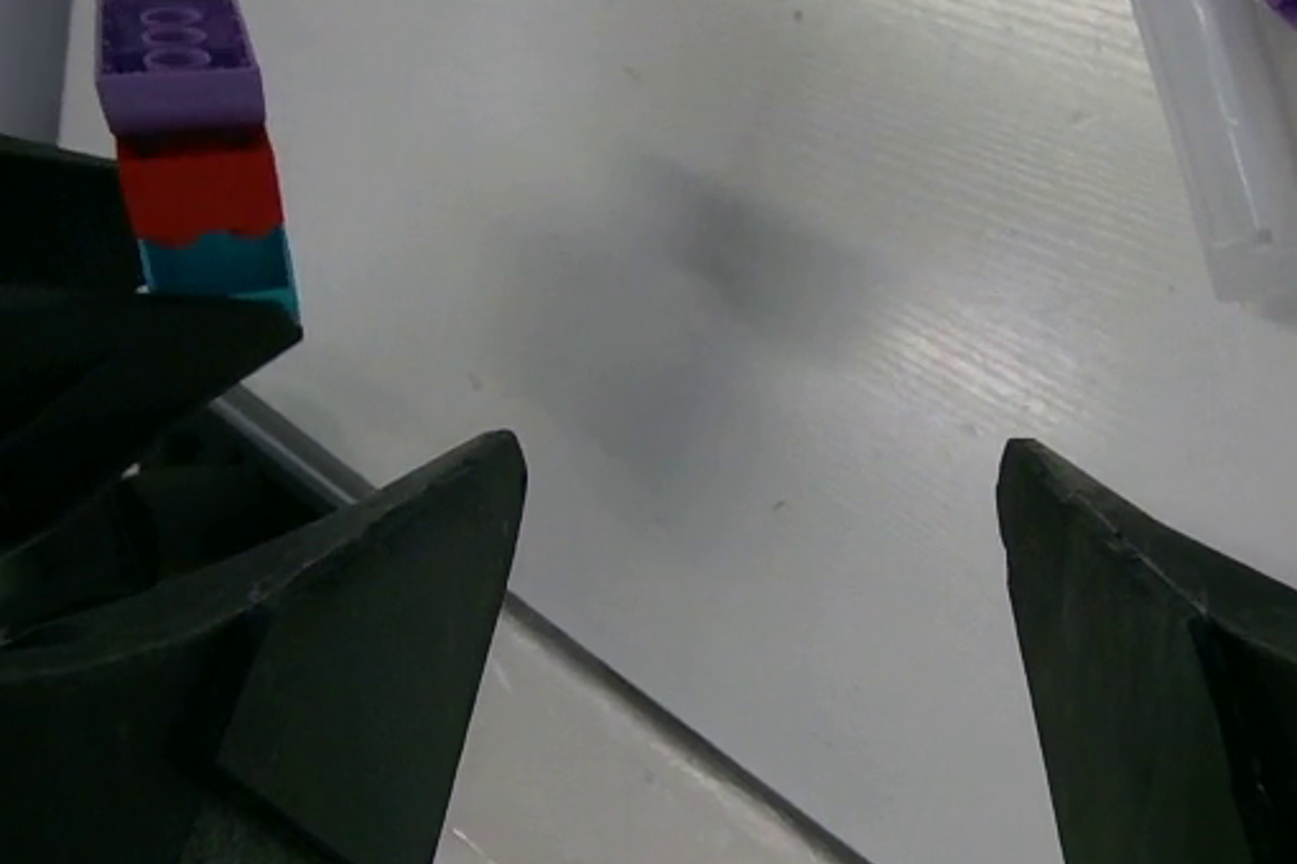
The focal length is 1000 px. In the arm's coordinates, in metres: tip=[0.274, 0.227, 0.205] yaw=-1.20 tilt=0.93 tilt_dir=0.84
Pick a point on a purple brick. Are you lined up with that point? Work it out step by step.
Purple brick: pixel (174, 49)
Spot straight below the gripper: (1099, 350)
Gap right in the image ≈ -0.156 m
Gap up in the image ≈ 0.076 m
Image right, in the arm's axes = (cos(yaw), sin(yaw)) = (cos(-1.20), sin(-1.20)) = (0.362, -0.932)
Image up, in the arm's axes = (-sin(yaw), cos(yaw)) = (0.932, 0.362)
Move = gap right × image right + gap up × image up = -0.156 × (0.362, -0.932) + 0.076 × (0.932, 0.362) = (0.014, 0.173) m
New position = tip + move = (0.274, 0.227) + (0.014, 0.173) = (0.288, 0.400) m
Distance to move = √(0.014² + 0.173²) = 0.174 m
Lined up (within 0.02 m)? 0.174 ≥ 0.02, so no
